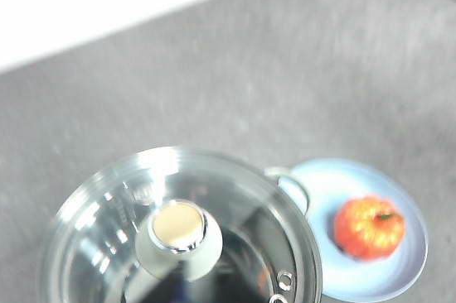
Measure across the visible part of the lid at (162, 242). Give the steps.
Real span ≈ 24.0 cm
Edge pixels: (43, 248), (313, 236)
Span in pixels = √((313 − 43)² + (248 − 236)²) = 270 px
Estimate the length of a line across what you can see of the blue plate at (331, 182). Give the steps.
Real span ≈ 19.9 cm
Edge pixels: (347, 161), (385, 300)
Span in pixels = √((385 − 347)² + (300 − 161)²) = 144 px
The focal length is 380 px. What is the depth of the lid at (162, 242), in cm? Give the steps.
Depth = focal length × real span / span in pixels = 380 × 24.0 / 270 = 33.8 cm
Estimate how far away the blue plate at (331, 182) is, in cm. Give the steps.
Depth = focal length × real span / span in pixels = 380 × 19.9 / 144 = 52.5 cm
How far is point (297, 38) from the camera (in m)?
0.726
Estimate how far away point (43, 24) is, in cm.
66.4
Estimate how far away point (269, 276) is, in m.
0.401
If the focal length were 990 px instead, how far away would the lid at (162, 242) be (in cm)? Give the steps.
Depth = focal length × real span / span in pixels = 990 × 24.0 / 270 = 88.0 cm
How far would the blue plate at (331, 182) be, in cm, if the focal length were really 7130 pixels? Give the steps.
Depth = focal length × real span / span in pixels = 7130 × 19.9 / 144 = 985.3 cm
